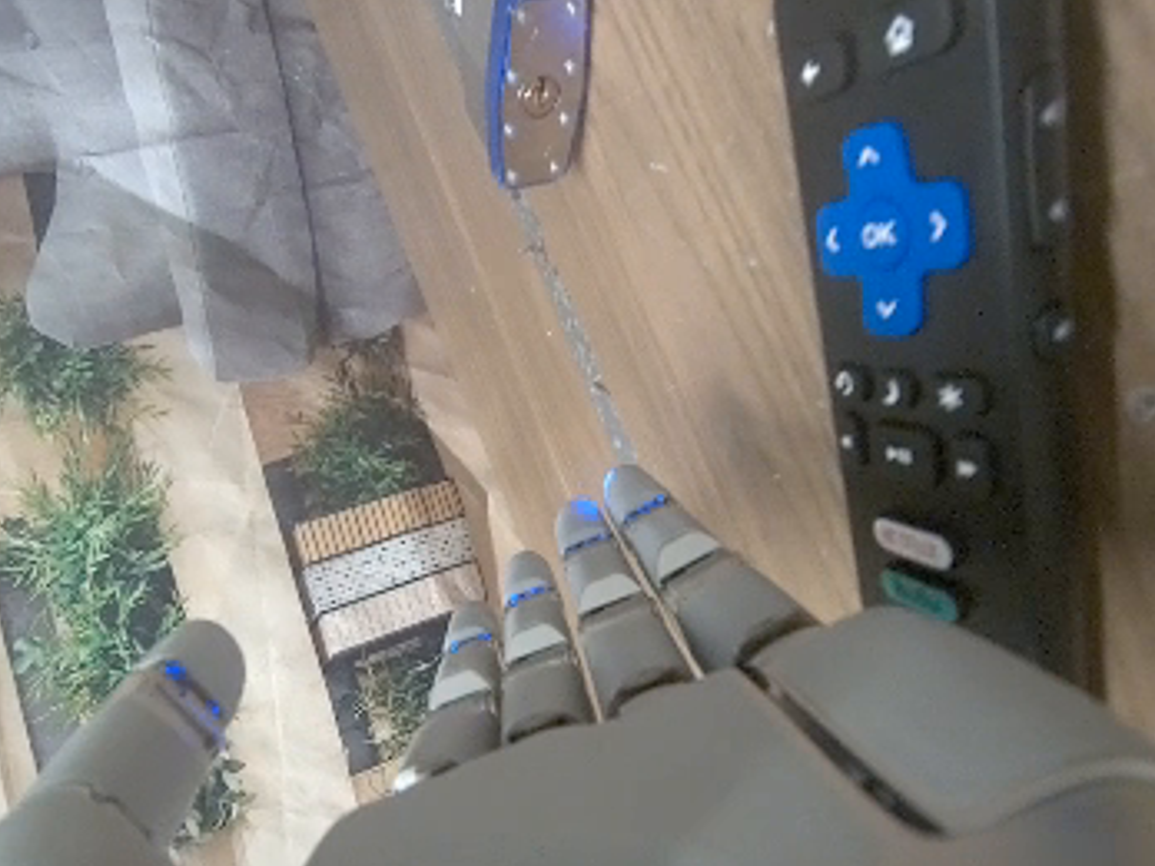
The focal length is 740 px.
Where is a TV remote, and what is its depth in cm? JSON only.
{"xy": [917, 11], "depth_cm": 9.4}
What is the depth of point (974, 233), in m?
0.100
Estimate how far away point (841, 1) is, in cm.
10.5
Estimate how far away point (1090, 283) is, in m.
0.106
